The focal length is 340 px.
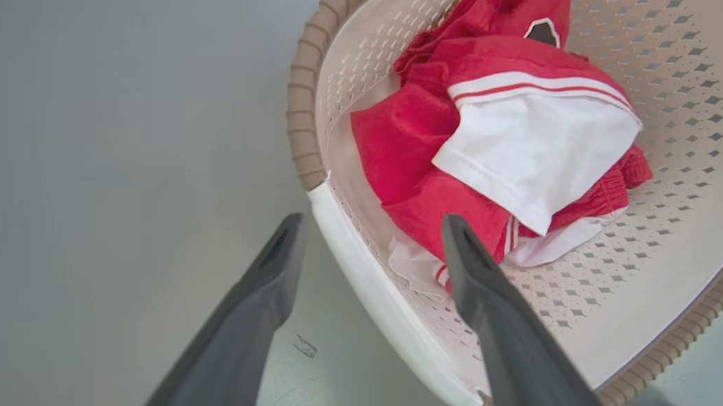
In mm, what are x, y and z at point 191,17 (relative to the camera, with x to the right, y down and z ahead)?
(-123, -135, 241)

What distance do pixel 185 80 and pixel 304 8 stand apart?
0.105 m

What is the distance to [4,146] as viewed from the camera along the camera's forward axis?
218 millimetres

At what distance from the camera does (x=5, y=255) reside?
222mm

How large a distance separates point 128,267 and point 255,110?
14.8cm

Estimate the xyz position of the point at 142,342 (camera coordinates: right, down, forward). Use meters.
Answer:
(-0.164, 0.105, 0.247)

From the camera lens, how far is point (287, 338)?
271 millimetres

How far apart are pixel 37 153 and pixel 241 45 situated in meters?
0.160

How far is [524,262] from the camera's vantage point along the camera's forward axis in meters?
0.250

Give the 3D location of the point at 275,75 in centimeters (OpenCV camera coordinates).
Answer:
(-6.5, -9.8, 25.6)

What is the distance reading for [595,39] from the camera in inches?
10.22

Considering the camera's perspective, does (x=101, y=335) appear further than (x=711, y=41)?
Yes

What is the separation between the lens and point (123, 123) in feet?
0.770

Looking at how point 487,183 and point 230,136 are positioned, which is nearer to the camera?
point 487,183

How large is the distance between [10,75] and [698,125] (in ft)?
1.564

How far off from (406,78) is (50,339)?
0.313 m

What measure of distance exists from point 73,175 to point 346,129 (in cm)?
19.4

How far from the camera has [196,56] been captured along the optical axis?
0.799 ft

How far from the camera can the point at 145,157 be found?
0.240 metres

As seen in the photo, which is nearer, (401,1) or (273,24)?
(401,1)

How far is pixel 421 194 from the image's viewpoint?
0.676 feet
